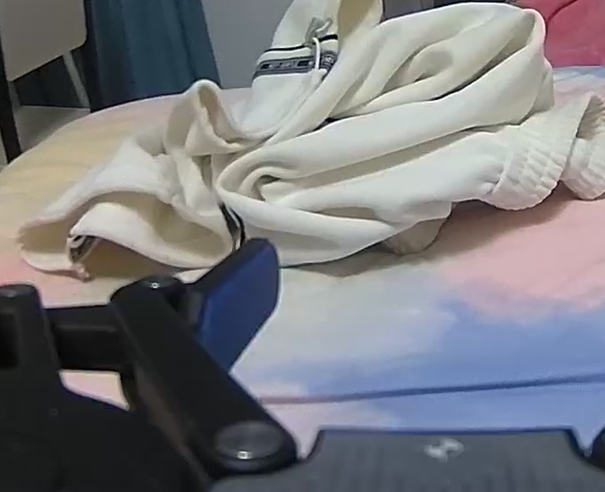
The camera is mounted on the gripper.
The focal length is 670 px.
(1) How far is pixel [499, 224] from pixel [488, 227]? Answer in centimeters.
Solution: 0.8 cm
(2) distance camera pixel [405, 255]
Answer in centimeters.
Solution: 42.7 cm
(3) How much distance separates the camera from pixel [190, 33]? Answer in centimeters.
Solution: 186.6 cm
(4) Estimate the distance between the camera and pixel [499, 224]. Answer in centimeters.
Solution: 43.0 cm
(5) Distance, pixel [516, 83] to pixel [190, 33]? Answer in centimeters.
Solution: 162.5 cm
(6) Range to pixel [365, 55]? Answer in centimeters.
Solution: 45.1 cm
(7) how far away is pixel [405, 255] from pixel [365, 55]
Answer in centimeters.
Solution: 14.3 cm
(8) Say the depth of pixel [516, 83]. Answer in centimeters.
Solution: 39.6 cm
